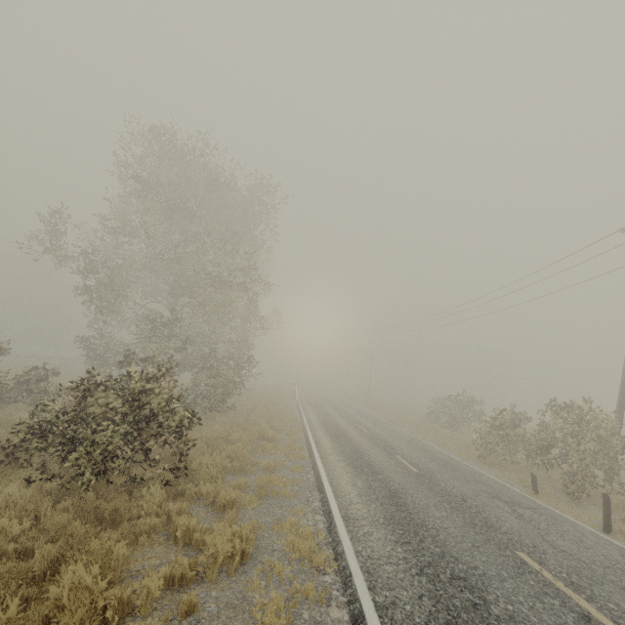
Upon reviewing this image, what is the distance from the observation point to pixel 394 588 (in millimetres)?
4969

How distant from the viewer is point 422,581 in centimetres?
519

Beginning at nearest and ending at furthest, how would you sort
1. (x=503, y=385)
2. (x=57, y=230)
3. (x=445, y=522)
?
(x=445, y=522) → (x=57, y=230) → (x=503, y=385)

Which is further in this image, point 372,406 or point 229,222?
point 372,406

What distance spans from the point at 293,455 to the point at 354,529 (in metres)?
5.77

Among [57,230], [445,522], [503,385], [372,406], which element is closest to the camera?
[445,522]

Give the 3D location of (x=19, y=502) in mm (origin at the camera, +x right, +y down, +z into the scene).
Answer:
(-5249, 3398, 5590)

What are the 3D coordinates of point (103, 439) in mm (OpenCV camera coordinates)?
(-4532, 2758, 6762)

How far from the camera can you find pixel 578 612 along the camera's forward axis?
190 inches

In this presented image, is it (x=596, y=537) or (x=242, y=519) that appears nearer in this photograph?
(x=242, y=519)

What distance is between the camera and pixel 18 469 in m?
7.66

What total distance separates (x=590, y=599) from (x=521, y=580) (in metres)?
0.99

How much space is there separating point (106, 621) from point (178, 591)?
0.91 m

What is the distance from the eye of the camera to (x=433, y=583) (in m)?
5.16

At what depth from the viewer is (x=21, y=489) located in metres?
6.21

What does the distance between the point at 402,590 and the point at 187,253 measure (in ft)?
64.2

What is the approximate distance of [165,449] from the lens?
36.0 feet

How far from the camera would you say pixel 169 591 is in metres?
4.55

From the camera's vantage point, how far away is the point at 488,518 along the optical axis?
8102 millimetres

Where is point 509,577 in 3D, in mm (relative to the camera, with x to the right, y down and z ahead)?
(3488, 4700, 5539)

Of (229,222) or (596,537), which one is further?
(229,222)

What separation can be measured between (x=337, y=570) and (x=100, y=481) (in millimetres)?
5409
